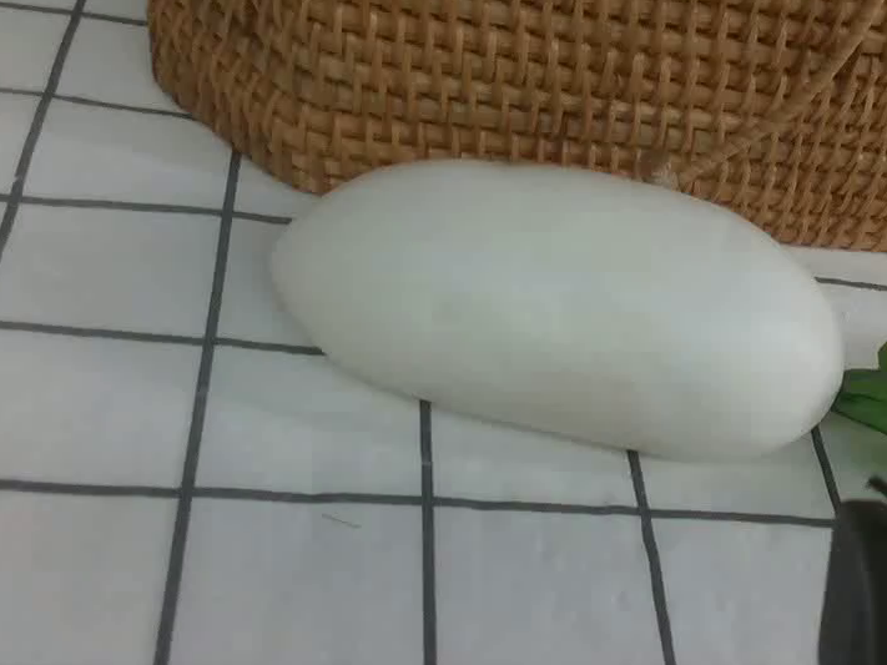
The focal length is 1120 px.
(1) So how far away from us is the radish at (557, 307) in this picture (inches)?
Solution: Approximately 9in.
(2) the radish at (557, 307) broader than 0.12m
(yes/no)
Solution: no
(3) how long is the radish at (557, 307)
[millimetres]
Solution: Maybe 126mm.
